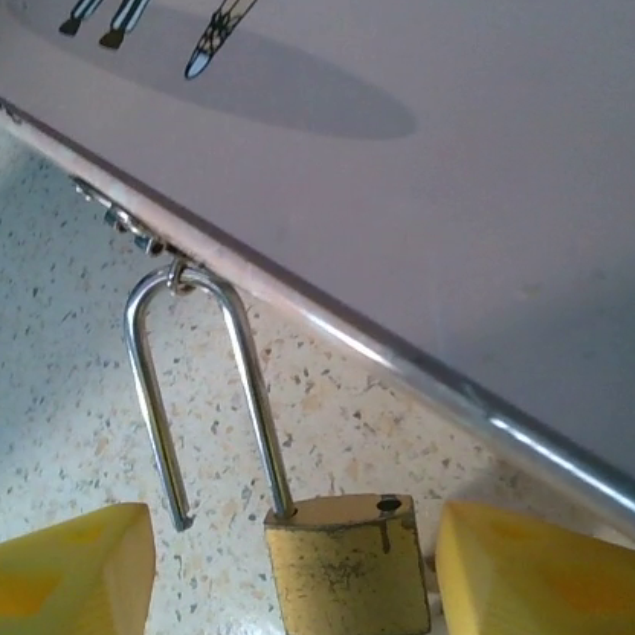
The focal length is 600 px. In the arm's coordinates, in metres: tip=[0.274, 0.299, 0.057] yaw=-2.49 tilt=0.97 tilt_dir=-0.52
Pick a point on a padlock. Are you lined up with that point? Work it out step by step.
Padlock: at (345, 562)
Where the gripper would land if lowered vertically: (310, 534)
Gap right in the image ≈ 0.005 m
Gap up in the image ≈ -0.005 m
Image right, in the arm's axes = (cos(yaw), sin(yaw)) = (cos(-2.49), sin(-2.49)) = (-0.795, -0.606)
Image up, in the arm's axes = (-sin(yaw), cos(yaw)) = (0.606, -0.795)
Move = gap right × image right + gap up × image up = 0.005 × (-0.795, -0.606) + (-0.005) × (0.606, -0.795) = (-0.007, 0.001) m
New position = tip + move = (0.274, 0.299) + (-0.007, 0.001) = (0.267, 0.300) m
Length of the move = √((-0.007)² + 0.001²) = 0.007 m
Lined up (within 0.02 m)? 0.007 < 0.02, so yes
